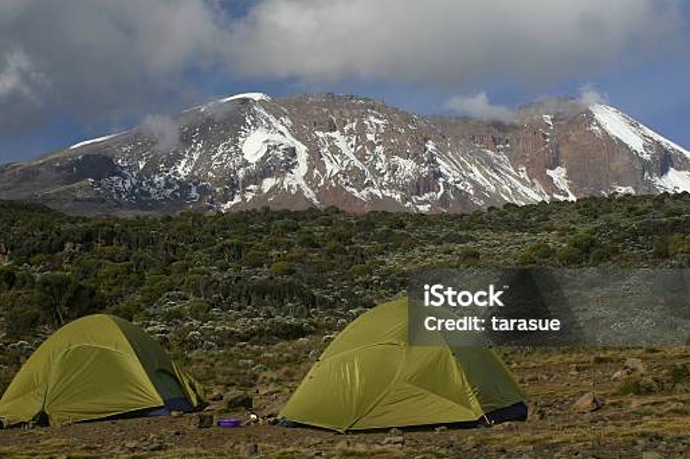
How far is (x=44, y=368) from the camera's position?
17.6m

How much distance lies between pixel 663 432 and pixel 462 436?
3030 mm

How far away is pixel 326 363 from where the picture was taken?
15.7m

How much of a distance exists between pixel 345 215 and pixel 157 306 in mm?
35770

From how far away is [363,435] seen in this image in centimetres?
1414

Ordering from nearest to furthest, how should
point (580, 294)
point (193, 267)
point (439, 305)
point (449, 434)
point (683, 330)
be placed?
point (449, 434), point (439, 305), point (683, 330), point (580, 294), point (193, 267)

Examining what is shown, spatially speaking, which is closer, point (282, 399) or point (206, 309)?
point (282, 399)

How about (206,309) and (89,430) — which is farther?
(206,309)

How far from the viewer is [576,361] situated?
80.8ft

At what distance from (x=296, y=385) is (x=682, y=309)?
1698 centimetres

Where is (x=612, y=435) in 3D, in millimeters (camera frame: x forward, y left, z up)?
(12424, -3974, -3058)

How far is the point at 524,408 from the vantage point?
15.8m

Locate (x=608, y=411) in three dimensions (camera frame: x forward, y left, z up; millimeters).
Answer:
(15449, -4870, -3358)

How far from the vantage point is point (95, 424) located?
54.3 feet

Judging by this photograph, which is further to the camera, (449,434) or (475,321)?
(475,321)

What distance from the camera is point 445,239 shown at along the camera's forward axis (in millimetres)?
56800

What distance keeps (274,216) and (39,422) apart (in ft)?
185

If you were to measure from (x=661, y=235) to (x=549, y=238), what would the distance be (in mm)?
7147

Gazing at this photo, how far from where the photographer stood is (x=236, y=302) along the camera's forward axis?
40060 millimetres

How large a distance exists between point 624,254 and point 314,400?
34.0 m

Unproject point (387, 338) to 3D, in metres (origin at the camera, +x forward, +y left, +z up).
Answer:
(15.31, -0.78, -2.01)

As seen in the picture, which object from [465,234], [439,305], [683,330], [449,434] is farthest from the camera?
[465,234]

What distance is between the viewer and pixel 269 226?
217 ft
